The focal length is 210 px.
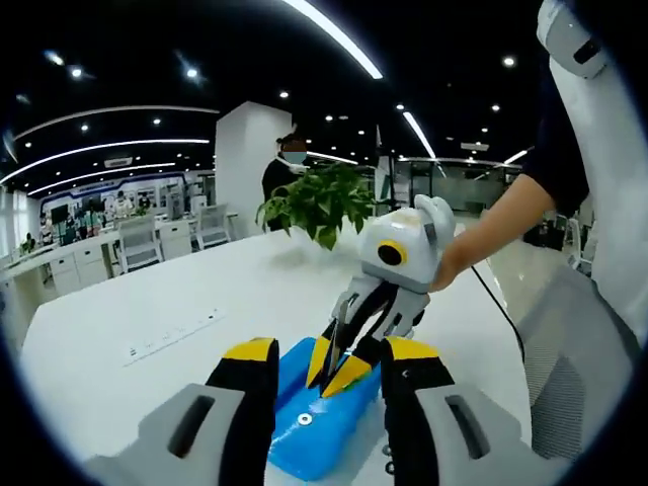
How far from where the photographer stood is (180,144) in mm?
3682

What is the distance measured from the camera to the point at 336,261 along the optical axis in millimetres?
738

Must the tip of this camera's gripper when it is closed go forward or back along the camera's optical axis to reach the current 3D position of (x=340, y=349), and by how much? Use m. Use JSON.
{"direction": "forward", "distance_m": 0.057}

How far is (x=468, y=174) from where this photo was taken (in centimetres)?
458.6

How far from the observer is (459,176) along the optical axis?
4.732 m

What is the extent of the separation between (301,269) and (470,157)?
6.027 m

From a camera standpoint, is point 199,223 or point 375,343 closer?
point 375,343

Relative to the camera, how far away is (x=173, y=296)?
462 millimetres

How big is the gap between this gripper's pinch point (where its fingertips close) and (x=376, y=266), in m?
0.098

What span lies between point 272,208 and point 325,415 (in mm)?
605

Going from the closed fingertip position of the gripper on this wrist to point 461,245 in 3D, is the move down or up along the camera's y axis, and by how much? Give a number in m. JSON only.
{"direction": "up", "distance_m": 0.057}

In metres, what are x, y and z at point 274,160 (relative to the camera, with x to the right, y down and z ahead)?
(-0.414, -0.642, 1.530)

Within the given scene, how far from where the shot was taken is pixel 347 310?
0.199 metres

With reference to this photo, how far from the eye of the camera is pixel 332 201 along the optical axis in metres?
0.622

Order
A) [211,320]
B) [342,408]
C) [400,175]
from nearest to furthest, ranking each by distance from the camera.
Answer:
[342,408], [211,320], [400,175]

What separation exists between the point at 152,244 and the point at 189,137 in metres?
3.334

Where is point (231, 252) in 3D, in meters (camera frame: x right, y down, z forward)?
(-0.430, 0.039, 0.879)

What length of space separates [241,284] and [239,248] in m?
0.432

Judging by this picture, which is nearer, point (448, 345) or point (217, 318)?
point (448, 345)

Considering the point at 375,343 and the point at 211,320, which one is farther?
the point at 211,320

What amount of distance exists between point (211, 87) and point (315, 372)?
367.4cm

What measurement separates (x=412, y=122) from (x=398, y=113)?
358 millimetres

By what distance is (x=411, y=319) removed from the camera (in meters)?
0.171

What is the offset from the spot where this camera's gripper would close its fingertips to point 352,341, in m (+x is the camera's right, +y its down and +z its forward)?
(0.019, 0.034, 0.071)

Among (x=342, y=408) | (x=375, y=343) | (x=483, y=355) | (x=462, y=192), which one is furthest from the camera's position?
(x=462, y=192)

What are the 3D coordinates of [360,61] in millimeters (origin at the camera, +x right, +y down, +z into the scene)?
(367, -2078, 1759)

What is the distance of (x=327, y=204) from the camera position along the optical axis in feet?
1.935
